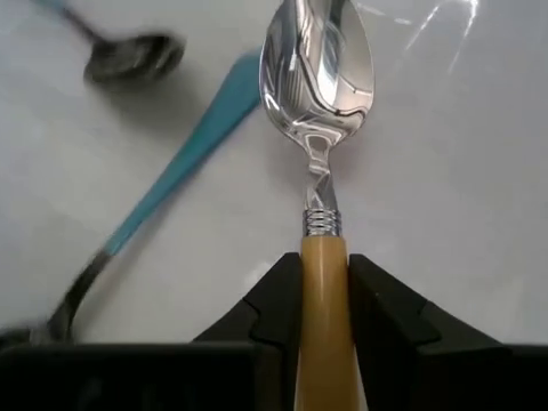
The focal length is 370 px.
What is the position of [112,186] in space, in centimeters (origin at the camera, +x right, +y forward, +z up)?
(-6.7, 15.6, 0.8)

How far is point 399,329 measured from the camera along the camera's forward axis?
63mm

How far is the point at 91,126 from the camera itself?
16.9 cm

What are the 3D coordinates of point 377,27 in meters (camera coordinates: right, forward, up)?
(0.053, 0.189, 0.092)

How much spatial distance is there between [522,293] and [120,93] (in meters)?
0.189

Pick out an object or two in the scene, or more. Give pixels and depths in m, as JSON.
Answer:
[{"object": "orange-handled spoon", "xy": [319, 137], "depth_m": 0.123}, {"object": "silver bowl", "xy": [319, 57], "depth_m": 0.130}, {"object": "orange handle", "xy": [321, 257], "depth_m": 0.098}]

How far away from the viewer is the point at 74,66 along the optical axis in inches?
7.21

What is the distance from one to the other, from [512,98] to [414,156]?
0.059m

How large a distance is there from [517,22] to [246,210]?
0.174m

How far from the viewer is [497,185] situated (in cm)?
15.0

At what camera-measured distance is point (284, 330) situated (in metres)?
0.063

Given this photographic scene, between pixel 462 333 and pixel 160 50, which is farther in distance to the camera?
pixel 160 50

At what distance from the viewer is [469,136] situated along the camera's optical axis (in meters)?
0.160

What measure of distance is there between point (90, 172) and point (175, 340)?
3.15 inches

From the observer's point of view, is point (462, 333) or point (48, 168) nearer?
point (462, 333)

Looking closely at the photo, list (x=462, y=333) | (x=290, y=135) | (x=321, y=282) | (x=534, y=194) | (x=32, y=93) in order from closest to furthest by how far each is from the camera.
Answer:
(x=462, y=333)
(x=321, y=282)
(x=290, y=135)
(x=534, y=194)
(x=32, y=93)

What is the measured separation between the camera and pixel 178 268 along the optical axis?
0.142 metres

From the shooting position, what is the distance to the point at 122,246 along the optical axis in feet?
0.478
